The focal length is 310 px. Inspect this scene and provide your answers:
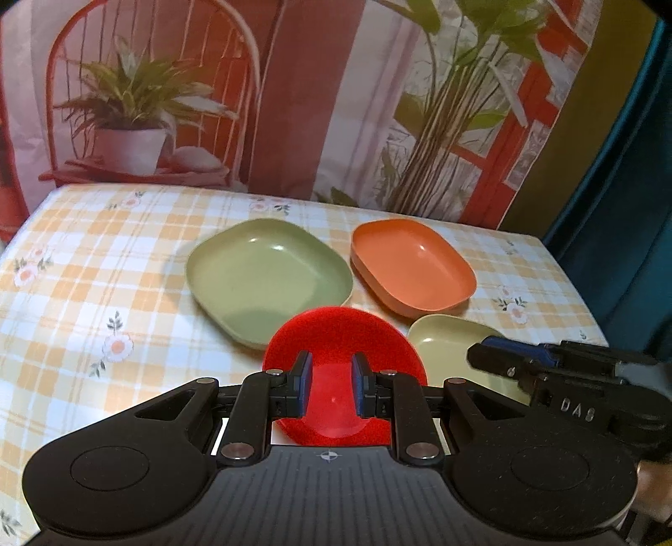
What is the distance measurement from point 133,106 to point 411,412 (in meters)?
0.534

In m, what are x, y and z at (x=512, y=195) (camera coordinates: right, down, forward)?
(0.360, -0.175, 0.531)

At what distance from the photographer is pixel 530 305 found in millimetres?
402

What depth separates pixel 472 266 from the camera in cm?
43.0

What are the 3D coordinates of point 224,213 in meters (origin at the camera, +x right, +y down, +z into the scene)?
(-0.135, -0.090, 0.382)

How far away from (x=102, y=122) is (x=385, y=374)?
1.828 ft

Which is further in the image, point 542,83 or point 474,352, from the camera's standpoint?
point 542,83

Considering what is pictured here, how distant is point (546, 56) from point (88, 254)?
2.359ft

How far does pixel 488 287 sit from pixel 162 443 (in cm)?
43.4

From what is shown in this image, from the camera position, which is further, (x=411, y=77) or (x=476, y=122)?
(x=476, y=122)

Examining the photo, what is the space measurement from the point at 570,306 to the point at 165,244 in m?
0.624

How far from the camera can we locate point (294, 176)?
0.505m

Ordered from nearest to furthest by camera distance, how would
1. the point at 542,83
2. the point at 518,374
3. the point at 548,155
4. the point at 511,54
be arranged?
1. the point at 518,374
2. the point at 511,54
3. the point at 542,83
4. the point at 548,155

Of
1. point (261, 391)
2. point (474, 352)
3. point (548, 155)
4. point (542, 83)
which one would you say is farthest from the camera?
point (548, 155)

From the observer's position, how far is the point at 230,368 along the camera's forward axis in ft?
0.809

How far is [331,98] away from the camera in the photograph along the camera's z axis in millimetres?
405

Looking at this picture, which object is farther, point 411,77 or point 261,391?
point 411,77

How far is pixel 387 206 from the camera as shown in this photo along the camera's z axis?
1.824 feet

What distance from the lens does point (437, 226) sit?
1.609 ft

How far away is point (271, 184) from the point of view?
514mm

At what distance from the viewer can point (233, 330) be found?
0.270m

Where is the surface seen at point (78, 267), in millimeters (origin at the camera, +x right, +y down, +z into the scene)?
(-278, -18, 266)

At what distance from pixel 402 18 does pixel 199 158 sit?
38.2cm
